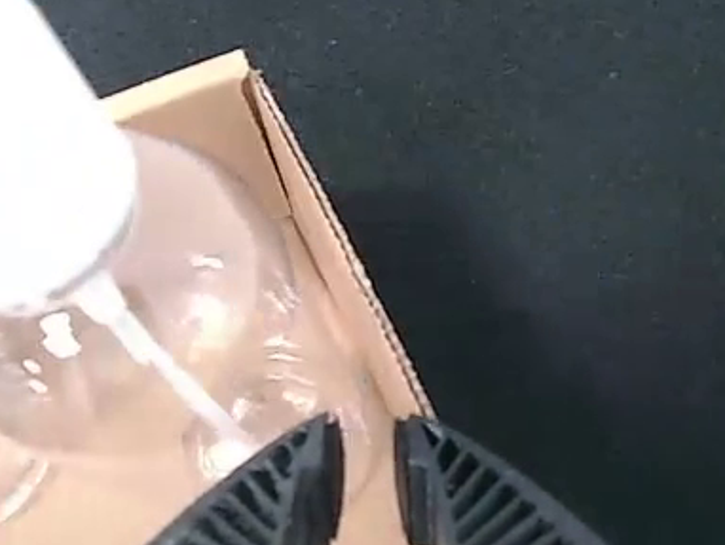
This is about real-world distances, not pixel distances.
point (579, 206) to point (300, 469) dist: 10.7 cm.
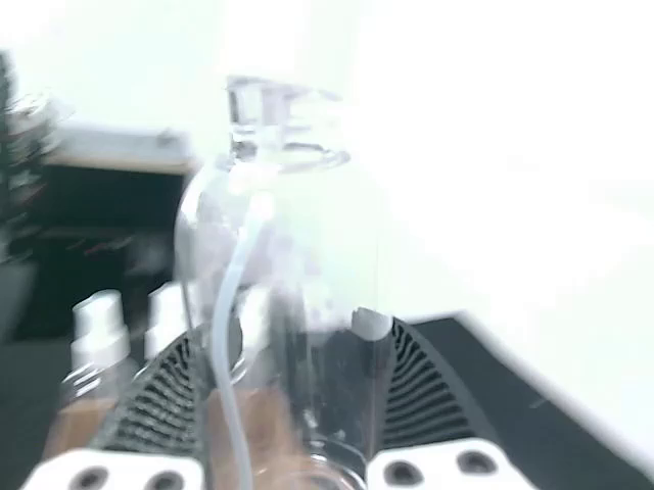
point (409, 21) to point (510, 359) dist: 51.2 cm.
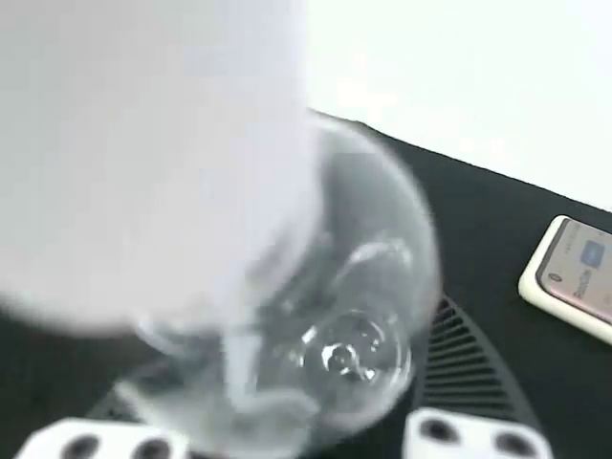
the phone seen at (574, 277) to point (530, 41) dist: 16.2 cm.
